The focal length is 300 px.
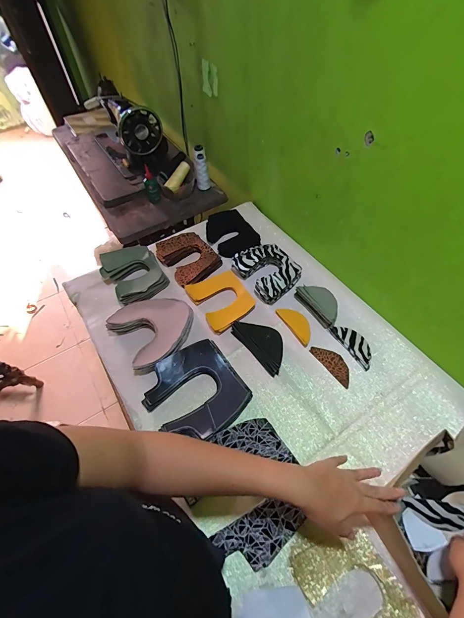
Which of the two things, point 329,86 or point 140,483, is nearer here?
point 140,483

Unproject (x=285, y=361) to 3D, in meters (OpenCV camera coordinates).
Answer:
(0.118, 0.116, 0.662)

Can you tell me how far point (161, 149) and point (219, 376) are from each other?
83.8 centimetres

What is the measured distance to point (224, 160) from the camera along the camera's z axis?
1059mm

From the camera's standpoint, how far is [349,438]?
0.570 m

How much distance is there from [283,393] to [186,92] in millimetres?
1038

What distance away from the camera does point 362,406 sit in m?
0.606

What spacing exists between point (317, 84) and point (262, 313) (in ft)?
1.601

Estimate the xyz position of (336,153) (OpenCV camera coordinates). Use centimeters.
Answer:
(21.7, -32.3, 62.5)

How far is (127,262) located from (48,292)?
4.417 ft

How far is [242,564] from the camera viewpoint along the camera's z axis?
0.470 meters

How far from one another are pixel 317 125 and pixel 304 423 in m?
0.617

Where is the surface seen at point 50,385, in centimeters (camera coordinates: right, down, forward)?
(-90.6, 38.2, 150.5)

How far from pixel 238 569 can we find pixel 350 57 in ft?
2.812

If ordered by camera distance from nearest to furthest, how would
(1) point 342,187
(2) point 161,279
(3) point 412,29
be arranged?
(3) point 412,29 → (1) point 342,187 → (2) point 161,279

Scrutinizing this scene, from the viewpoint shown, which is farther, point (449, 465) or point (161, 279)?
point (161, 279)

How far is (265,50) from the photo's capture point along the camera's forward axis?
0.677m

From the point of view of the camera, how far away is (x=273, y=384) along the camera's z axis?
2.087 ft

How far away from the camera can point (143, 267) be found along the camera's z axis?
0.827 metres

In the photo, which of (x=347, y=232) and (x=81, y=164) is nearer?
(x=347, y=232)

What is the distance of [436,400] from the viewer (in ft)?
1.972

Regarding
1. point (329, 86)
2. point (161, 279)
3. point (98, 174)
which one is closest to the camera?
point (329, 86)

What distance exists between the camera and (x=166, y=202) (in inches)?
40.43
